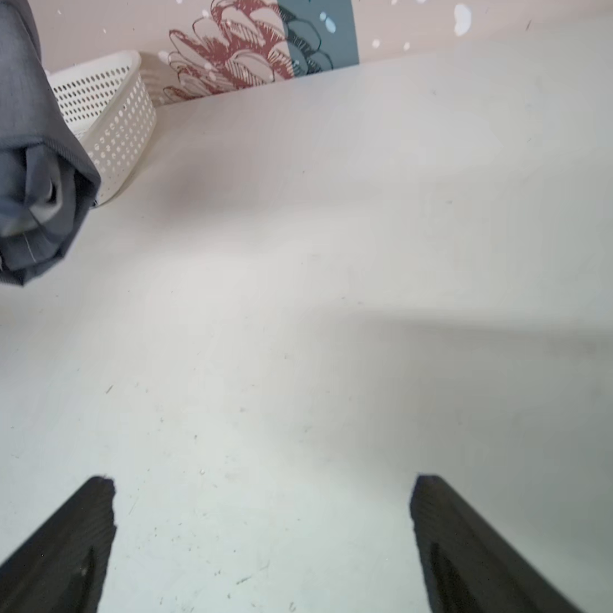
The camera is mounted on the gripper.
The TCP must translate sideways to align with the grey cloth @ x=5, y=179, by 13.7cm left.
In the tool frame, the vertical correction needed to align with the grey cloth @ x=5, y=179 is 4.5cm up.
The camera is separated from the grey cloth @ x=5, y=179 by 19.9cm.
